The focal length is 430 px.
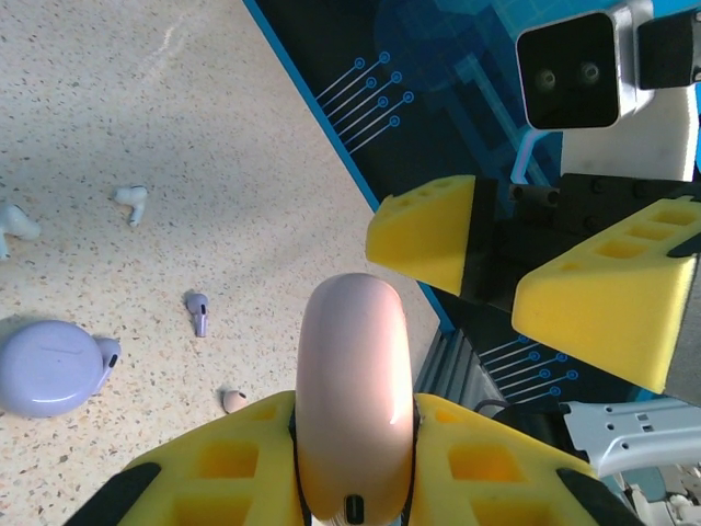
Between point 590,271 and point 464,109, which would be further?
point 464,109

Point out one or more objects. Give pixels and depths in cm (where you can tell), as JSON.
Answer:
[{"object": "white bud", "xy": [131, 199], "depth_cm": 30.9}, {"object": "pinkish bud", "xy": [232, 400]}, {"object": "pink case", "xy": [353, 373], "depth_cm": 6.7}]

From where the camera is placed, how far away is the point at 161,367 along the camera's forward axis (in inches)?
10.91

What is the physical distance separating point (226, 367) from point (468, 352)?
0.52 meters

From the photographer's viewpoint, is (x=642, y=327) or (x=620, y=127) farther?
(x=620, y=127)

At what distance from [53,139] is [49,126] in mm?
11

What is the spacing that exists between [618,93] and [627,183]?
33 mm

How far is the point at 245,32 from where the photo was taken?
619 millimetres

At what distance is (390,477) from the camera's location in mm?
65

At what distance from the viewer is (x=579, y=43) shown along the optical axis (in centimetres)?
15.4

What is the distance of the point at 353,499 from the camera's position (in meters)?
0.07

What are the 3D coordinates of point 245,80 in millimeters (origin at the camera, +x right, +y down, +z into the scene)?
(-135, -235, 550)

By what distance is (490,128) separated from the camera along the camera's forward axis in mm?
652

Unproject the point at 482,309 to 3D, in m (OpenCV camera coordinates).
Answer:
(0.227, 0.081, 0.732)

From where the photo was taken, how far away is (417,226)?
18.4 cm

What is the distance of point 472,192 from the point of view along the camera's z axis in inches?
7.72

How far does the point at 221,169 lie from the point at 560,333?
38.3cm

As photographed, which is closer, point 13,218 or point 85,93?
point 13,218
